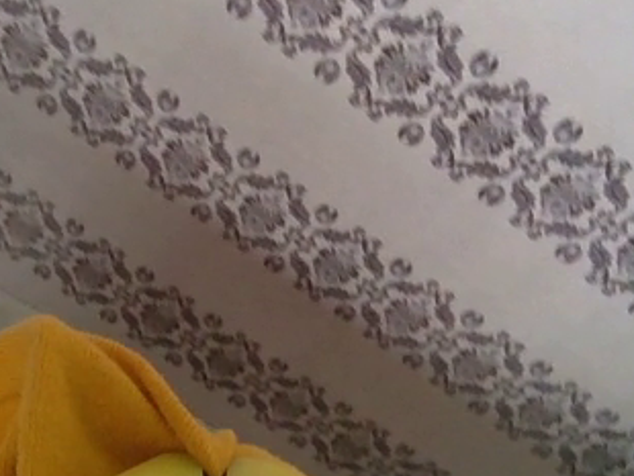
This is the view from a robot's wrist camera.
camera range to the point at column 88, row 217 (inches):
21.2
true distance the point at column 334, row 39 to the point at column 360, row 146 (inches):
2.6
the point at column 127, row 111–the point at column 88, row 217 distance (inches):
3.7
